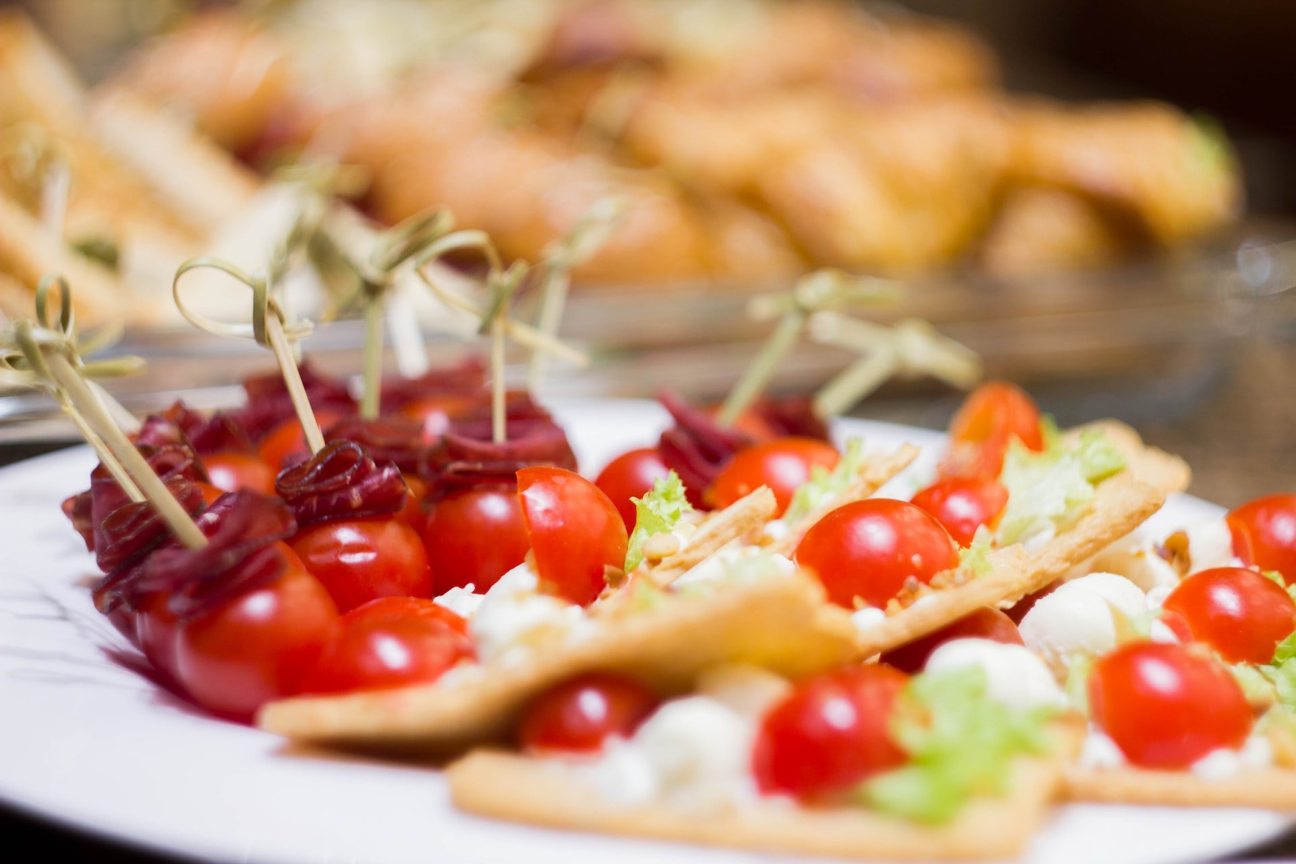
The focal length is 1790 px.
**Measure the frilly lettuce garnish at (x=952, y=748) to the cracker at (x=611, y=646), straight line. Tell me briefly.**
Around 0.050 meters, point to point.

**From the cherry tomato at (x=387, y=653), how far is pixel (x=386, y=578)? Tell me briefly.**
roughly 0.038 meters

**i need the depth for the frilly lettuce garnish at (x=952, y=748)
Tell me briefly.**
Estimated at 0.244 meters.

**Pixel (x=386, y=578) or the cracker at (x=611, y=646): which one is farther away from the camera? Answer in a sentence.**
Pixel (x=386, y=578) is the more distant one.

